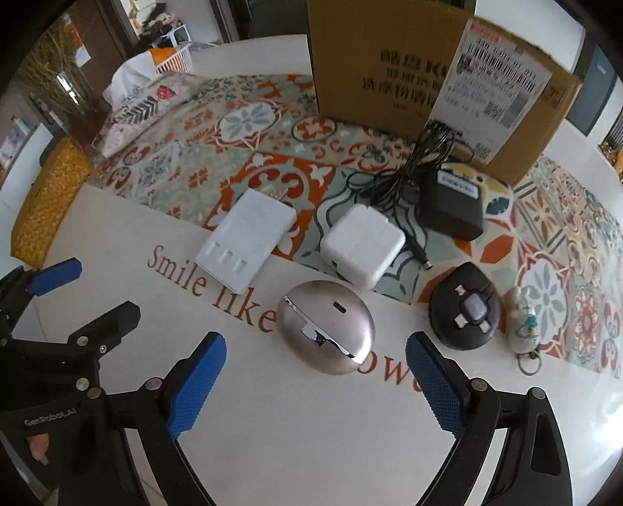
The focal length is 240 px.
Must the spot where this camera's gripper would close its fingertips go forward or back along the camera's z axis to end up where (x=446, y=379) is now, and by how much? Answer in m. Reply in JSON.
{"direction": "back", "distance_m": 0.057}

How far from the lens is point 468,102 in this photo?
0.440 ft

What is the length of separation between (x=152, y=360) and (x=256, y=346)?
0.104 metres

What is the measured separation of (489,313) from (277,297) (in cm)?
14.8

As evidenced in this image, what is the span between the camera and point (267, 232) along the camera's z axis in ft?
0.564

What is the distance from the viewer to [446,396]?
70 millimetres

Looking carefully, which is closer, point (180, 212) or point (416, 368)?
point (416, 368)

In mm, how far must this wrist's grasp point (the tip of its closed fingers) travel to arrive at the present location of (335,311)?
16

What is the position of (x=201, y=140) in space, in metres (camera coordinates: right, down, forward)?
(-0.145, -0.163, 0.250)

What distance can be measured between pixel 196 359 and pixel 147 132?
1.387 ft

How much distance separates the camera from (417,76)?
0.456 ft

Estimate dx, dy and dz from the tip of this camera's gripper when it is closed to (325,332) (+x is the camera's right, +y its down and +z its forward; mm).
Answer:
(5, -1, 1)

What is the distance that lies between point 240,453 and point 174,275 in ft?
0.517

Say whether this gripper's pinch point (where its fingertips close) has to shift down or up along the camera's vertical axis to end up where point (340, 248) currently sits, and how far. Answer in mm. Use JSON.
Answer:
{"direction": "up", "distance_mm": 49}

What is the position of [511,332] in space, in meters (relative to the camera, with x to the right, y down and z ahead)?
(0.148, 0.049, 0.131)

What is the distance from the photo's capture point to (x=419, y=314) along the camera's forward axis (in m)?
0.156

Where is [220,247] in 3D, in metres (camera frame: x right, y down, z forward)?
(-0.071, -0.015, 0.170)

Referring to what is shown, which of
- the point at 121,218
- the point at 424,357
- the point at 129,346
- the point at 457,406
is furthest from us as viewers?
the point at 121,218

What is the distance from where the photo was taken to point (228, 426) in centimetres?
14.1

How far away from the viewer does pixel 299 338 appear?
0.434ft

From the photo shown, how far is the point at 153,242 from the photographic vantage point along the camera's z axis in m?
0.202

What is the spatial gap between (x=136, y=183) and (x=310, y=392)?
32.3 cm

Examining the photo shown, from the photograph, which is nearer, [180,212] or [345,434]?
[345,434]

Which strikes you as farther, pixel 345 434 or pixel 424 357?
pixel 345 434

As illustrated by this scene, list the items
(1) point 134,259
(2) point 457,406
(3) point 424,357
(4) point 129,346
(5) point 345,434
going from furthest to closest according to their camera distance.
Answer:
1. (1) point 134,259
2. (4) point 129,346
3. (5) point 345,434
4. (3) point 424,357
5. (2) point 457,406

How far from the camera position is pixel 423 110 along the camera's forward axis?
16.9cm

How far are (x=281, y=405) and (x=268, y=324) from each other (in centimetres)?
5.8
